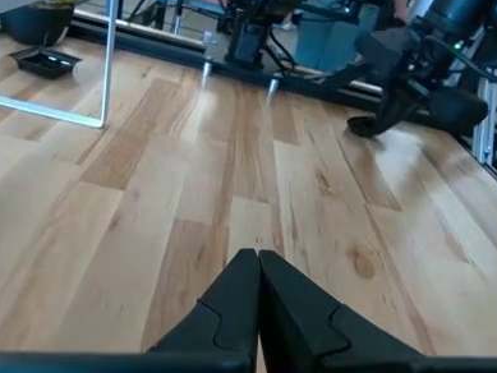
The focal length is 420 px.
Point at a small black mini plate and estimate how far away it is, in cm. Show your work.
Pixel: (41, 61)
Edge pixels: (15, 52), (71, 71)
Span in the image = √((71 − 15)² + (71 − 52)²) = 59 px
Actual span ≈ 7.5 cm
Depth = focal length × actual span ÷ span in the image = 420 × 7.5 ÷ 59 = 53.4 cm
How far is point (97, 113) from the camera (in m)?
0.461
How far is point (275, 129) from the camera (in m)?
0.538
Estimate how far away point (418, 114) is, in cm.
69.2
